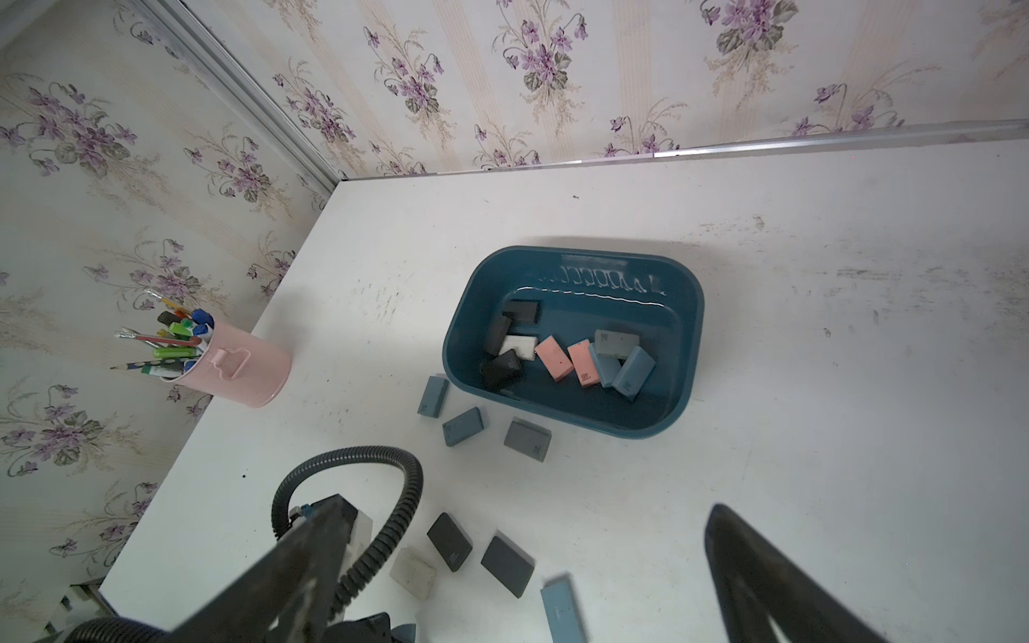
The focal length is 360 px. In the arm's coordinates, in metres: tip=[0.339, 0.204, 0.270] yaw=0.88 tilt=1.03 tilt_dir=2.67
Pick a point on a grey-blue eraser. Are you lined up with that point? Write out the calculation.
Grey-blue eraser: pixel (462, 427)
Spot straight below the gripper: (625, 540)
Offset right in the image ~ -0.159 m
Offset up in the image ~ 0.102 m
Image right, in the arm's axes = (cos(yaw), sin(yaw)) = (cos(0.88), sin(0.88)) = (0.637, 0.771)
Image up, in the arm's axes = (-sin(yaw), cos(yaw)) = (-0.771, 0.637)
Move = offset right * image right + offset up * image up = -0.159 * (0.637, 0.771) + 0.102 * (-0.771, 0.637) = (-0.180, -0.058) m
New position = tip + move = (0.339, 0.204) + (-0.180, -0.058) = (0.159, 0.146) m
Distance to move = sqrt((-0.180)**2 + (-0.058)**2) = 0.189 m
Lined up (within 0.02 m)? 0.189 >= 0.02, so no
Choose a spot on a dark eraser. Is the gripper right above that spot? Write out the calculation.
Dark eraser: pixel (448, 539)
Spot straight below the gripper: (625, 540)
Offset right in the image ~ -0.168 m
Offset up in the image ~ 0.001 m
Image right, in the arm's axes = (cos(yaw), sin(yaw)) = (cos(0.88), sin(0.88)) = (0.637, 0.771)
Image up, in the arm's axes = (-sin(yaw), cos(yaw)) = (-0.771, 0.637)
Move = offset right * image right + offset up * image up = -0.168 * (0.637, 0.771) + 0.001 * (-0.771, 0.637) = (-0.108, -0.129) m
New position = tip + move = (0.339, 0.204) + (-0.108, -0.129) = (0.231, 0.075) m
Distance to move = sqrt((-0.108)**2 + (-0.129)**2) = 0.168 m
Lined up (within 0.02 m)? 0.168 >= 0.02, so no
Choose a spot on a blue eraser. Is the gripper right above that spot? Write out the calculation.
Blue eraser: pixel (638, 367)
Spot straight below the gripper: (625, 540)
Offset right in the image ~ 0.034 m
Offset up in the image ~ 0.137 m
Image right, in the arm's axes = (cos(yaw), sin(yaw)) = (cos(0.88), sin(0.88)) = (0.637, 0.771)
Image up, in the arm's axes = (-sin(yaw), cos(yaw)) = (-0.771, 0.637)
Move = offset right * image right + offset up * image up = 0.034 * (0.637, 0.771) + 0.137 * (-0.771, 0.637) = (-0.084, 0.113) m
New position = tip + move = (0.339, 0.204) + (-0.084, 0.113) = (0.255, 0.317) m
Distance to move = sqrt((-0.084)**2 + 0.113**2) = 0.141 m
Lined up (within 0.02 m)? 0.141 >= 0.02, so no
